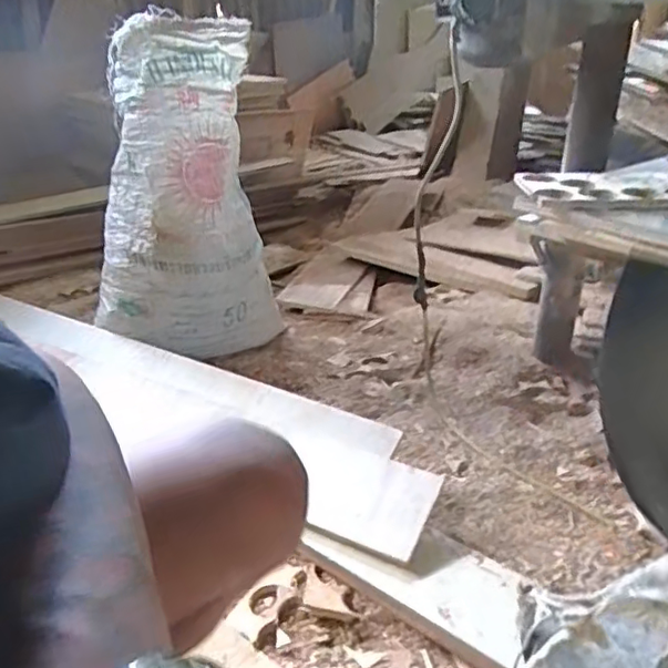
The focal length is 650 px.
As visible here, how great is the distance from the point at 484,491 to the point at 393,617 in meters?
0.346

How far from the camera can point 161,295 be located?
132.1 cm

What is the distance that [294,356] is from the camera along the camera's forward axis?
5.168 ft

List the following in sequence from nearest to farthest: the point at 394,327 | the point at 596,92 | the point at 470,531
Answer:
the point at 470,531
the point at 596,92
the point at 394,327

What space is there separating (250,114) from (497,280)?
4.406ft

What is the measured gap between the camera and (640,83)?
2.491 m

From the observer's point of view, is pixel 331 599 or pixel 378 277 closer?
pixel 331 599

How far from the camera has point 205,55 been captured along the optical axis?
1.197 metres

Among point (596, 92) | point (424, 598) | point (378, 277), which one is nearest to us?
point (424, 598)

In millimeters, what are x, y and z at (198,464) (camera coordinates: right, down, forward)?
(-79, 76, 368)

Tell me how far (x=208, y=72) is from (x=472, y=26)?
47.5cm

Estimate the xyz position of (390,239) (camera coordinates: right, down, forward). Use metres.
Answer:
(0.168, -0.295, 2.133)

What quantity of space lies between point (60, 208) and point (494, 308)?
4.490 feet

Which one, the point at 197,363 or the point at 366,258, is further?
the point at 366,258

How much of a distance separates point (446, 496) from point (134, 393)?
0.600m

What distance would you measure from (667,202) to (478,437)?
1.648ft

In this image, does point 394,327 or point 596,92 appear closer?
point 596,92

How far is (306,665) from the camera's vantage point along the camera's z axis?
0.781 metres

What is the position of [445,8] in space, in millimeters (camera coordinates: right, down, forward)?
(195, -592, 1262)

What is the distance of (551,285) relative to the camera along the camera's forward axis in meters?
1.435

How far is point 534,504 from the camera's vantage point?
3.682 ft

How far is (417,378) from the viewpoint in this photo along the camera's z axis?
4.753 ft

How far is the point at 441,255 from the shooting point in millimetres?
1964
